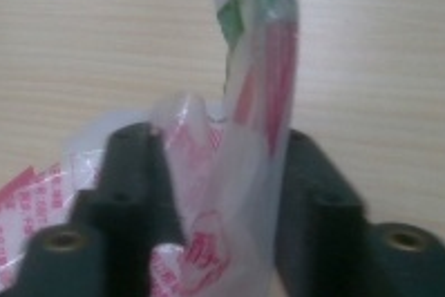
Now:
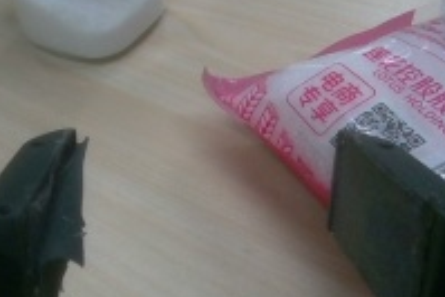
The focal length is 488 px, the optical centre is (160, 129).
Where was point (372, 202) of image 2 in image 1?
on the gripper
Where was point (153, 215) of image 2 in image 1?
out of view
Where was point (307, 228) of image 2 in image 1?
out of view
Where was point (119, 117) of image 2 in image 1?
out of view
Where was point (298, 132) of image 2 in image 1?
out of view
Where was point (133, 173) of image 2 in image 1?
out of view
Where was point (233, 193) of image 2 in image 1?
out of view
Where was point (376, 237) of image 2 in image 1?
on the gripper
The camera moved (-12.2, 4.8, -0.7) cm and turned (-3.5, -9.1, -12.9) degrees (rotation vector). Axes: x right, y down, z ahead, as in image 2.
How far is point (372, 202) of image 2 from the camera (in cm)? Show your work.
Same point in image 1: it moves with the camera, so can't triangulate
Depth ≈ 8.8 cm
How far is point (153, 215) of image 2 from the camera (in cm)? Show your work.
Same point in image 1: out of view, so can't triangulate
Depth ≈ 19.5 cm
